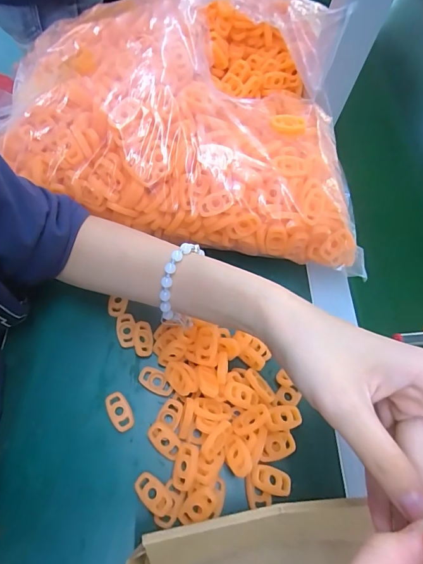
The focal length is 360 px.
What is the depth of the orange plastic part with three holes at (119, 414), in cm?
30.9
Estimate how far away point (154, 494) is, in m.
0.273
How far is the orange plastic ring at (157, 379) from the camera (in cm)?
32.1
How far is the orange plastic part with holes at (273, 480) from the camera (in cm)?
27.7
